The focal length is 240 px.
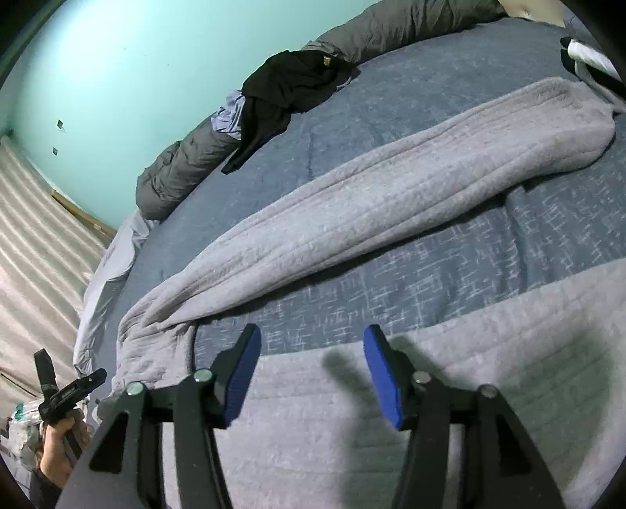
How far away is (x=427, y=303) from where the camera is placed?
0.152m

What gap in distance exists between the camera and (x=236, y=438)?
0.166m

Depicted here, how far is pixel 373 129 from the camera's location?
30.8 centimetres

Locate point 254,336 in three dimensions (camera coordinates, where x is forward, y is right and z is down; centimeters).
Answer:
(10.7, -2.7, 3.1)

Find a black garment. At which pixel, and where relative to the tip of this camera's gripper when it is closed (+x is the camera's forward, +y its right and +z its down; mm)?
(289, 90), offset (465, -73, -588)

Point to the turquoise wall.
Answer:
(117, 70)

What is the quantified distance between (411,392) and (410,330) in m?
0.086

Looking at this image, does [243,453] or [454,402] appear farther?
[243,453]

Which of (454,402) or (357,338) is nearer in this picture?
(454,402)

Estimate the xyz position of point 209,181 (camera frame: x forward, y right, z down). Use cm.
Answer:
(77.0, -36.8, -31.5)

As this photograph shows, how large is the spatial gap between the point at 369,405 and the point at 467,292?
3.77 inches

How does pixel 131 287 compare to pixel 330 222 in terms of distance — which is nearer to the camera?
pixel 330 222

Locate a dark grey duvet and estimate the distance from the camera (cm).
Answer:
(184, 168), 80.3 cm

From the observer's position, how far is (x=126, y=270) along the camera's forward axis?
0.960 m

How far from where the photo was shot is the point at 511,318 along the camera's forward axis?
95 mm

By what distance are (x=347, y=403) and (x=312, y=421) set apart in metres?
0.029

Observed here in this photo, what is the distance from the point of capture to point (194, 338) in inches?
11.96

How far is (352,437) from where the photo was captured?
0.119 metres

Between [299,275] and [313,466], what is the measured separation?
15.5 cm

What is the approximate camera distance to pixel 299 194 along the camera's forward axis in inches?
10.67
